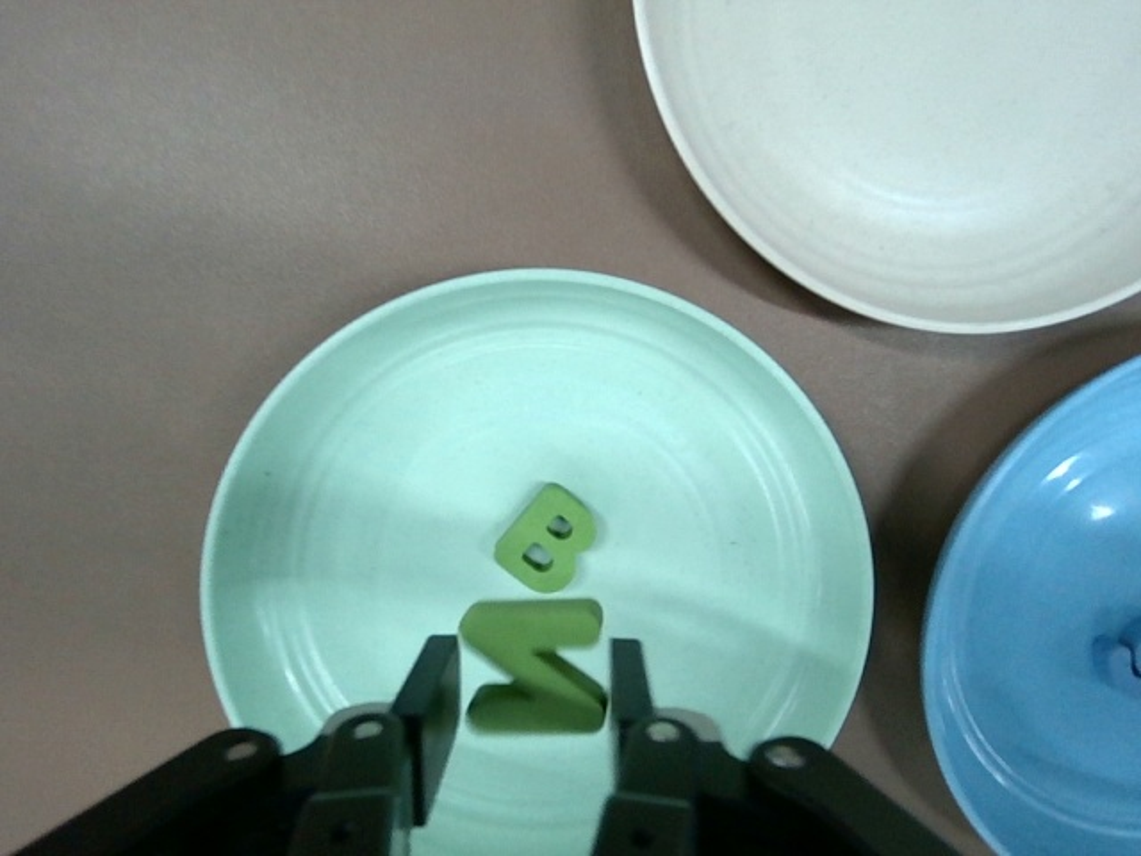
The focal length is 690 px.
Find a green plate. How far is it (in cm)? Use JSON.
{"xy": [382, 471], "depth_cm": 21.5}
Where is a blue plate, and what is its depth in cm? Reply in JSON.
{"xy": [1031, 682], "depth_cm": 23.1}
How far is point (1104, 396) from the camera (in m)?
0.202
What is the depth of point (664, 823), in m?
0.087
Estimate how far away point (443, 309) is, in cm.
19.3
